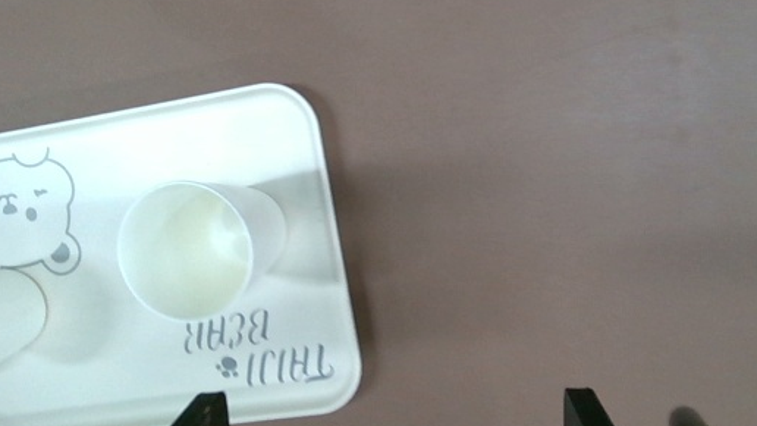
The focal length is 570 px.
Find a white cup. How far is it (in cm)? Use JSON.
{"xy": [197, 241], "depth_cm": 38.6}
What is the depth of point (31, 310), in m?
0.396
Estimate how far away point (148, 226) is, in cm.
33.0
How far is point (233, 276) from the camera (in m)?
0.384
